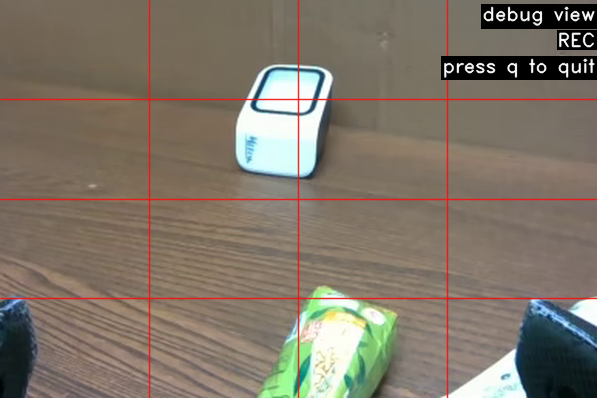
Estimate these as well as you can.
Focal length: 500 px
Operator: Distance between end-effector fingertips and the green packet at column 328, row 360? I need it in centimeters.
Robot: approx. 19.2 cm
